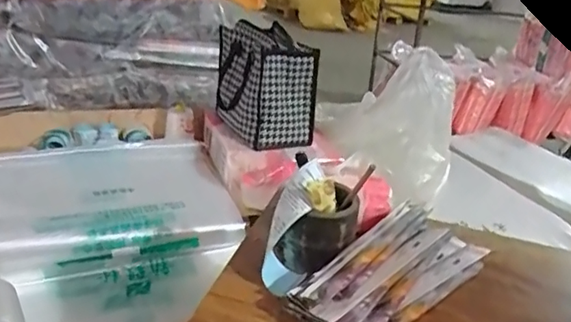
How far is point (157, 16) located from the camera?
175.1cm

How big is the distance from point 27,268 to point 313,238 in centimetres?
63.6

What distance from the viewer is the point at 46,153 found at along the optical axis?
1219 mm

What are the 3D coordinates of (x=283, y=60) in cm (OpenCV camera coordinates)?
(-0.6, -23.4, 123.4)

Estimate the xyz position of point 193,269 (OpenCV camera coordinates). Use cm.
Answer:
(-19.5, 22.9, 111.7)

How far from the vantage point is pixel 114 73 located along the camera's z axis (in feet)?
5.880

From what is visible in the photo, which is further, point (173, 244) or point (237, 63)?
point (237, 63)

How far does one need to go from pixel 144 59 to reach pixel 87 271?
90.1cm

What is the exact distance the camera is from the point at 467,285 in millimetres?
677

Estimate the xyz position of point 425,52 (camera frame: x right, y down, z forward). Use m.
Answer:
(0.329, -0.255, 1.243)

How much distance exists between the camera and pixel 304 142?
4.147 ft

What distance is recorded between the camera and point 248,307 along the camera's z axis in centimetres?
60.4

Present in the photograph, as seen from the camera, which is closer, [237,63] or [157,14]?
[237,63]

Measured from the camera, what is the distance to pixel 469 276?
69.4 centimetres

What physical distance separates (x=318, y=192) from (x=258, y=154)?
61.5 centimetres

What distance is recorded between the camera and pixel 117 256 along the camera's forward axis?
1032mm

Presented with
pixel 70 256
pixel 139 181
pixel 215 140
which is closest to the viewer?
pixel 70 256

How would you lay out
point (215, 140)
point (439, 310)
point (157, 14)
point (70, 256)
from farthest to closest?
point (157, 14) > point (215, 140) > point (70, 256) > point (439, 310)

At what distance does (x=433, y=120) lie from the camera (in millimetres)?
1292

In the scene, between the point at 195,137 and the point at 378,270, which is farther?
the point at 195,137

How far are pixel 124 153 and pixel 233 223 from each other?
1.102ft

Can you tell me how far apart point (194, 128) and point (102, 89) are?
657 millimetres

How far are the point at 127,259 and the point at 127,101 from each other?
83.4 centimetres
